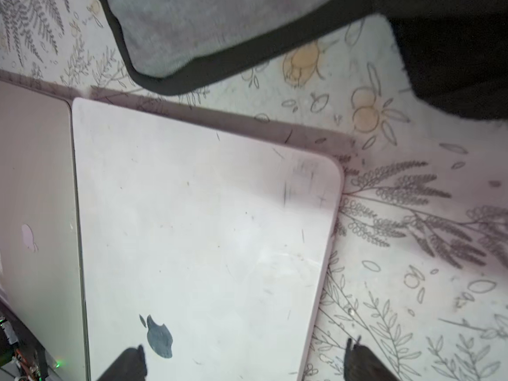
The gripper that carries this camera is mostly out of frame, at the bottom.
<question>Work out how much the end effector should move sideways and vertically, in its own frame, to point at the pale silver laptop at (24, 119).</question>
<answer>The gripper should go 0.208 m left and 0.027 m up.</answer>
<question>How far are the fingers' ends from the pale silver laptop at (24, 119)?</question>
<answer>The gap is 0.301 m.</answer>
